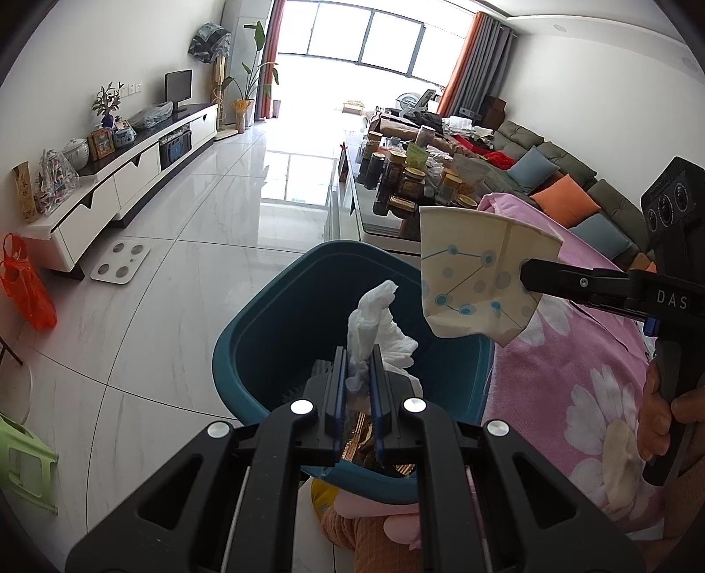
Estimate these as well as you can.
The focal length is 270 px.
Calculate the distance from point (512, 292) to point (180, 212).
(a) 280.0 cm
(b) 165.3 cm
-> b
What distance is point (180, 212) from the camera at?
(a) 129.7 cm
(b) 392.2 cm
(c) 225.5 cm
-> a
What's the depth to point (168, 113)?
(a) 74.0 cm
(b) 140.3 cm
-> b
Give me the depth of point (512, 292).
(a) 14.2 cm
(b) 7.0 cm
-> a
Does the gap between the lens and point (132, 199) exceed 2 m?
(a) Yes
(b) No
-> b
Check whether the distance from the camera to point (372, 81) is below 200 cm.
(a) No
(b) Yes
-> a
